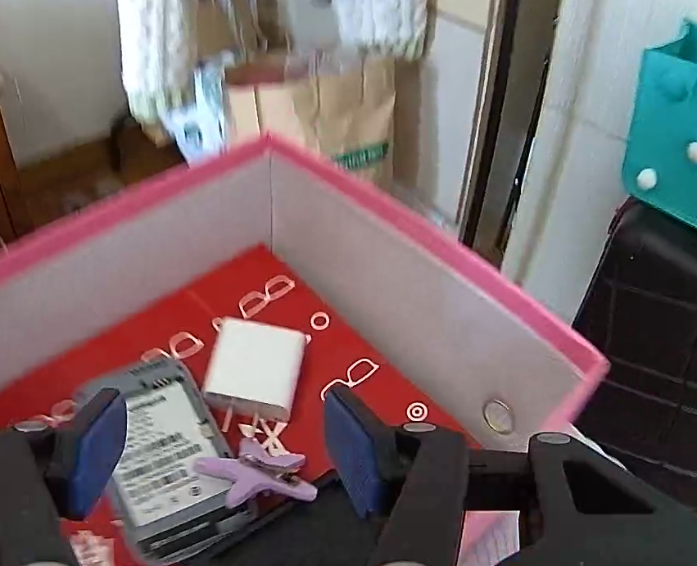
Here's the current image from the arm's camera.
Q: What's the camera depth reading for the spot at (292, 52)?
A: 116.8 cm
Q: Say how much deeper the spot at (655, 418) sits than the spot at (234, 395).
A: 53.3 cm
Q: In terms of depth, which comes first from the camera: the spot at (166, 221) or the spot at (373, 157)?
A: the spot at (166, 221)
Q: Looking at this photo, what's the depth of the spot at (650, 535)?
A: 6.6 cm
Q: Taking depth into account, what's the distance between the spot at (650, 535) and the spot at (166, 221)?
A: 27.7 cm
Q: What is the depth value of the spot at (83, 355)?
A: 29.9 cm
